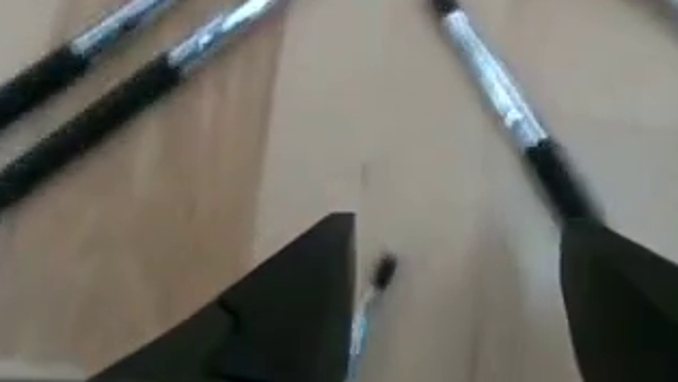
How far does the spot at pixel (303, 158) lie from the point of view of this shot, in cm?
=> I'd estimate 13.6 centimeters.
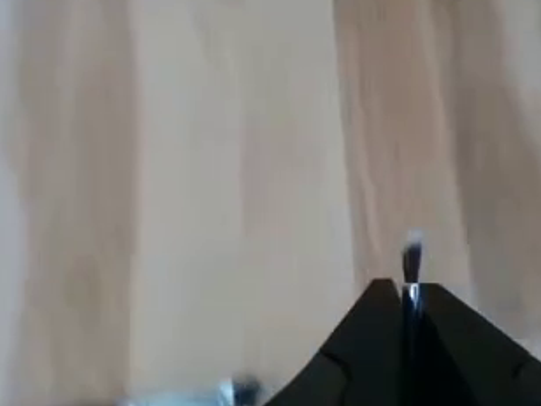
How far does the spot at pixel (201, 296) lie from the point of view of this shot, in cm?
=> I'd estimate 22.4 centimeters.
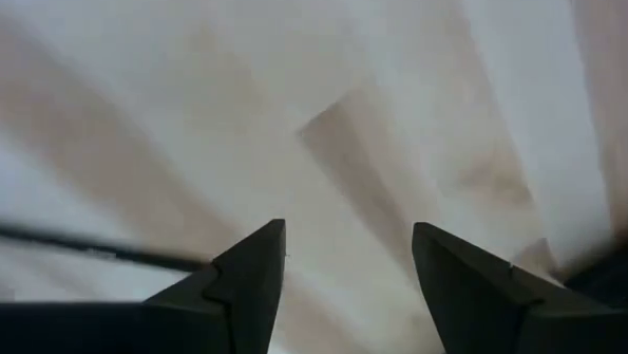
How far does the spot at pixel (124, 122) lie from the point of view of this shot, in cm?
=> I'd estimate 13.9 centimeters.
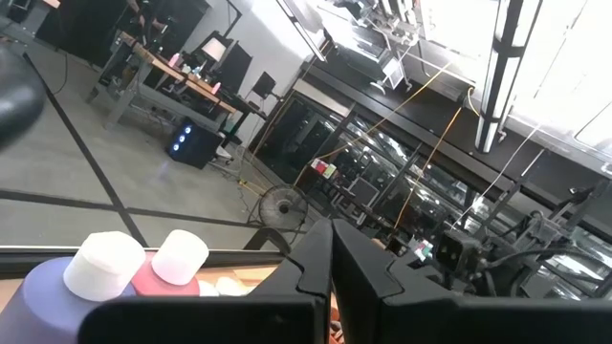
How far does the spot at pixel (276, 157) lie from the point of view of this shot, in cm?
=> I'd estimate 492.5 centimeters.
